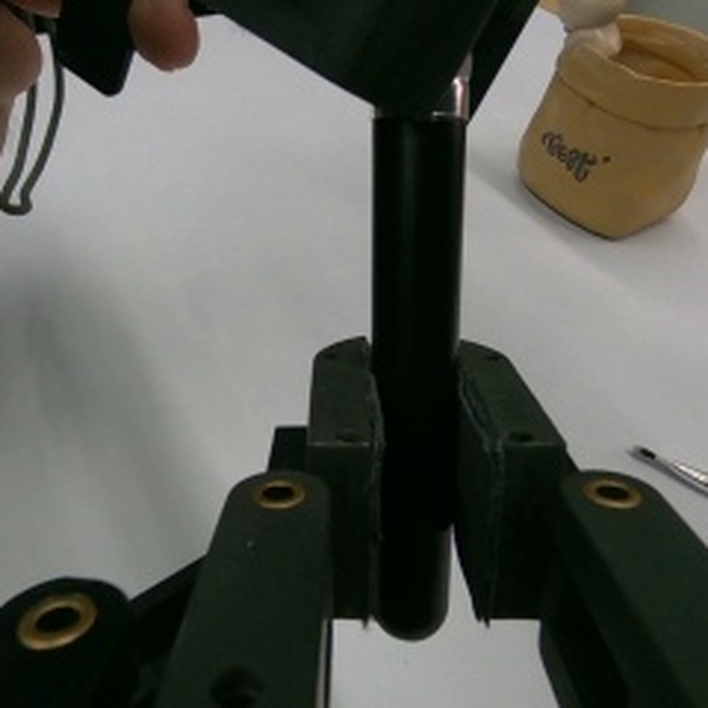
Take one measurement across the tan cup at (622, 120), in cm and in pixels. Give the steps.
Physical size ≈ 7.7 cm
Endpoints: (548, 84), (702, 160)
Size in the image = sqrt((702 - 548)^2 + (160 - 84)^2) = 172 px
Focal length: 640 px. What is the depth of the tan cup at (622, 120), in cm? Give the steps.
Distance = focal length * physical size / size in the image = 640 * 7.7 / 172 = 28.7 cm
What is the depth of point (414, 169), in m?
0.070
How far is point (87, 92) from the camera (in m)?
0.383
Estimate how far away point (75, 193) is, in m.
0.309
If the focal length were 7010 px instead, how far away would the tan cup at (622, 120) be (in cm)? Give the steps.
Distance = focal length * physical size / size in the image = 7010 * 7.7 / 172 = 313.8 cm
